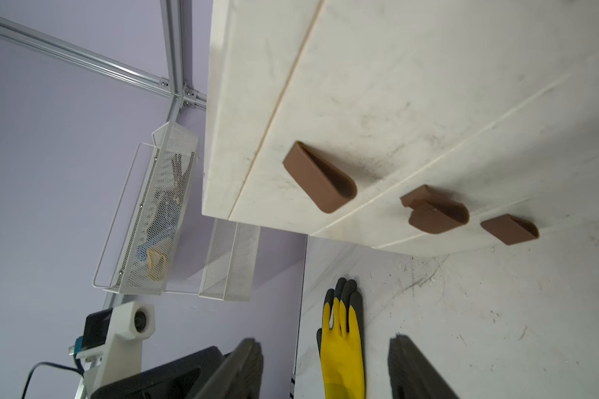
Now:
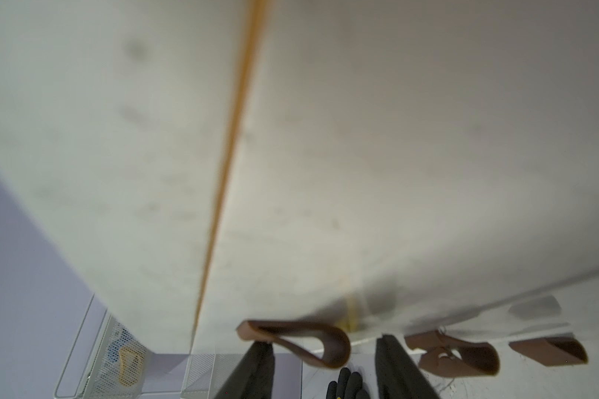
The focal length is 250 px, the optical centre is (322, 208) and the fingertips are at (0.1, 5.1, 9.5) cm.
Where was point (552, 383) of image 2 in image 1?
[511, 264]
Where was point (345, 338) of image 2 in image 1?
[354, 188]
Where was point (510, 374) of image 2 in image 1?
[479, 259]
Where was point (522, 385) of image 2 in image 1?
[488, 267]
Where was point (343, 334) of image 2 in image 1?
[353, 185]
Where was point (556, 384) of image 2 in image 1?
[514, 265]
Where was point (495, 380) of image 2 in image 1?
[467, 266]
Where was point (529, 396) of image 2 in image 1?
[491, 276]
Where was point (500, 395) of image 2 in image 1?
[470, 278]
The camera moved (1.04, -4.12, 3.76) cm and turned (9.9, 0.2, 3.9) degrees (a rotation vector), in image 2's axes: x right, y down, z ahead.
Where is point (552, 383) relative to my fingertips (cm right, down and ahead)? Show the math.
Same point in image 1: (511, 264)
Lens distortion: small, but non-square pixels can throw off triangulation
Estimated depth ≈ 17.2 cm
Right of the camera ≈ 15.9 cm
Down from the camera ≈ 11.3 cm
From the fingertips = (right, down, depth) - fingertips = (15.9, 11.3, 17.2) - (0.1, 5.1, 9.5) = (15.8, 6.2, 7.7) cm
Between the fingers? no
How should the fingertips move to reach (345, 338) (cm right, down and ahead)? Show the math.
Same point in image 1: (354, 188)
Lens distortion: small, but non-square pixels can throw off triangulation
Estimated depth ≈ 9.5 cm
Right of the camera ≈ 0.9 cm
Down from the camera ≈ 4.6 cm
From the fingertips = (right, down, depth) - fingertips = (0.9, 4.6, 9.5) - (0.1, 5.1, 9.5) = (0.8, -0.5, 0.0) cm
Between the fingers? yes
